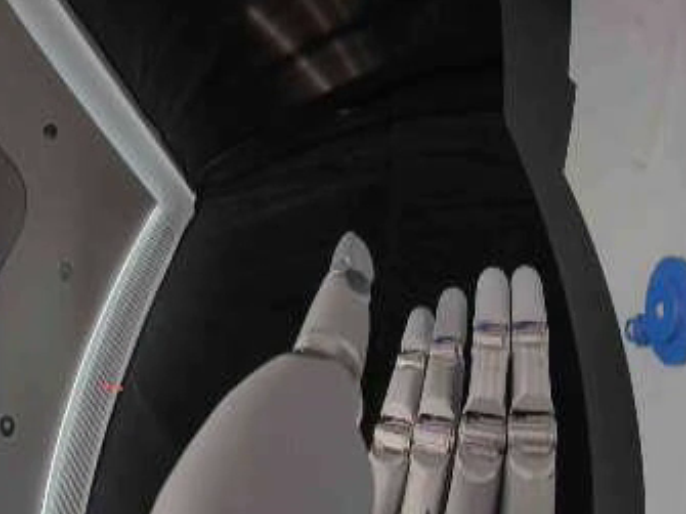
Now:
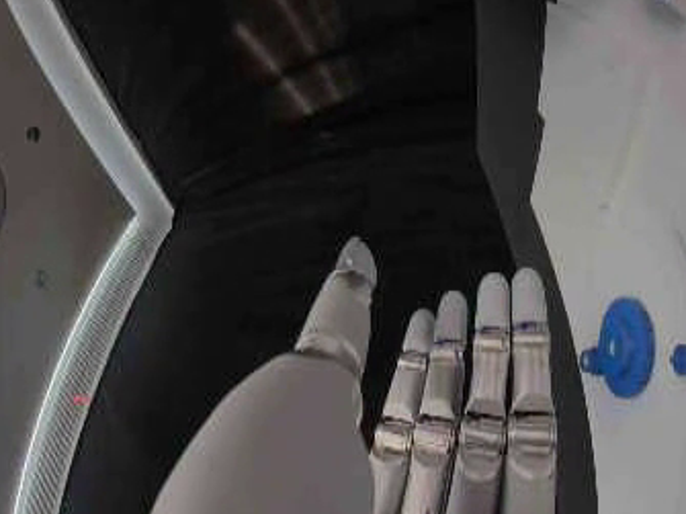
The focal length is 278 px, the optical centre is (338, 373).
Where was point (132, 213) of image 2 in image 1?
[153, 202]
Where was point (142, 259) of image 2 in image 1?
[165, 245]
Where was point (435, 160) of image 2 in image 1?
[459, 134]
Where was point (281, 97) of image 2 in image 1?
[297, 76]
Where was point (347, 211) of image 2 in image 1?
[370, 190]
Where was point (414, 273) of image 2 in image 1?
[441, 249]
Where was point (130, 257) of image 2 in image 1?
[152, 245]
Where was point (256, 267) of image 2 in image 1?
[280, 248]
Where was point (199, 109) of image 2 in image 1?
[216, 95]
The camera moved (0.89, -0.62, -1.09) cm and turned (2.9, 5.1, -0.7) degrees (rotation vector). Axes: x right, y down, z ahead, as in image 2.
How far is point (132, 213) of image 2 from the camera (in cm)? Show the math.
In image 1: (153, 202)
Lens distortion: too large to triangulate
Depth ~ 125.9 cm
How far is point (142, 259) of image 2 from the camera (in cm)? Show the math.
In image 1: (165, 245)
Lens distortion: too large to triangulate
Depth ~ 134.5 cm
